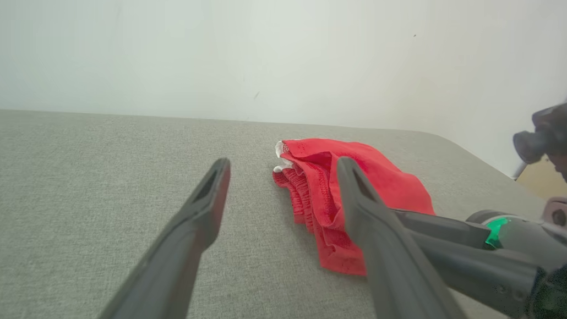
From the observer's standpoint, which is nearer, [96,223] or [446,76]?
[96,223]

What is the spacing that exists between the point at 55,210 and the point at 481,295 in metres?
0.294

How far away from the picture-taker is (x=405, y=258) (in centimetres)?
6.8

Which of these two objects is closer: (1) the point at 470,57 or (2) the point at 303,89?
(2) the point at 303,89

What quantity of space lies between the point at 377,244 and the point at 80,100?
0.620 meters

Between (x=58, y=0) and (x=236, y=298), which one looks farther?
(x=58, y=0)

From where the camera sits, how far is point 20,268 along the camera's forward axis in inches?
6.68

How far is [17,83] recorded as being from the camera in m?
0.456

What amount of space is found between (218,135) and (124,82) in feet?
0.920

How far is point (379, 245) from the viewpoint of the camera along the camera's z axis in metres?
0.074

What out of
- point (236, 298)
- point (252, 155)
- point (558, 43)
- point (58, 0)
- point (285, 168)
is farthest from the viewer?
point (558, 43)

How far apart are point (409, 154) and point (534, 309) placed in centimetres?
41.8

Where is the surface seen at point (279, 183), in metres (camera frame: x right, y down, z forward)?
(-0.004, 0.027, 0.292)

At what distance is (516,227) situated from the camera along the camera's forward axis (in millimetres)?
149

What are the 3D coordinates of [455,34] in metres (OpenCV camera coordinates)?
(0.468, -0.340, 0.711)

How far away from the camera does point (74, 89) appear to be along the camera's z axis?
493mm

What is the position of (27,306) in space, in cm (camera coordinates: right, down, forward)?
(-16.0, 9.2, 15.4)

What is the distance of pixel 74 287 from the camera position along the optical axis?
170 millimetres

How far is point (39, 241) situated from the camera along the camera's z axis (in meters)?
0.188

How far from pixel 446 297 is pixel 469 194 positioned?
43.6cm

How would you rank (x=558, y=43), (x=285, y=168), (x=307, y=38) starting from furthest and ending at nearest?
(x=558, y=43) → (x=307, y=38) → (x=285, y=168)

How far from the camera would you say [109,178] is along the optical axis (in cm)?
25.8

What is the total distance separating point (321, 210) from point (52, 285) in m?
0.198
